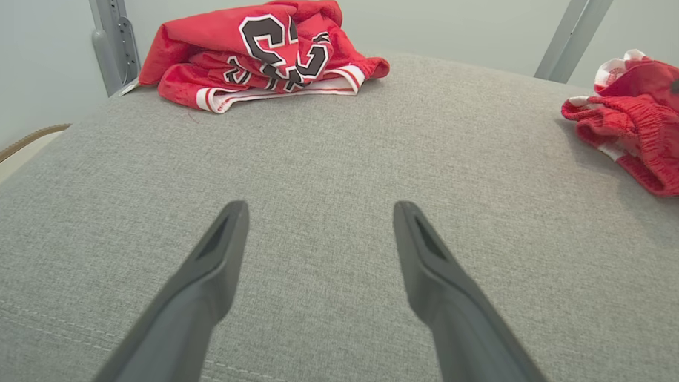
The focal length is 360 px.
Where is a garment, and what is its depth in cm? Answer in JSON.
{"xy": [268, 50], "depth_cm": 32.9}
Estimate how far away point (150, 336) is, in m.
0.064
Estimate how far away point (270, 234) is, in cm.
24.2
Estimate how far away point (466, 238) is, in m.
0.249
